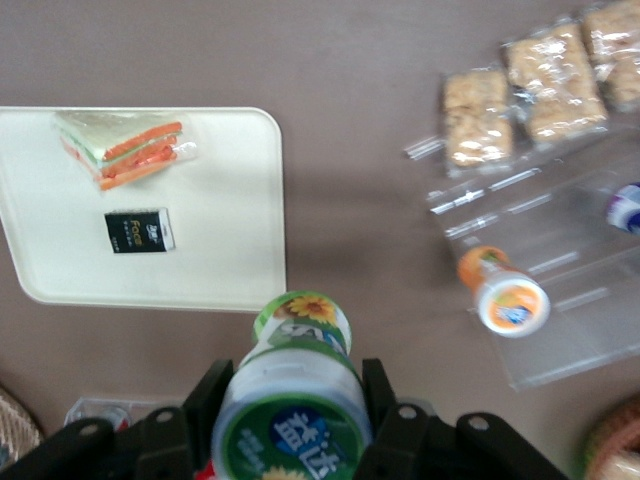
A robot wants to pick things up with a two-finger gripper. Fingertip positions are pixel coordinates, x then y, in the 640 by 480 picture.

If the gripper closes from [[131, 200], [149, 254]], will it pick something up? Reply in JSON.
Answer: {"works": true}

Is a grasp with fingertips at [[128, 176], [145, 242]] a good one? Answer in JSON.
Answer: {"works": false, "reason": "finger_hits_object"}

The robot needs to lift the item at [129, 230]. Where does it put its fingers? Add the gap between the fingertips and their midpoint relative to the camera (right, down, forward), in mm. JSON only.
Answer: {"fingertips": [[139, 196], [151, 257]], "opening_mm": 84, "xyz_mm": [-235, -17, 504]}

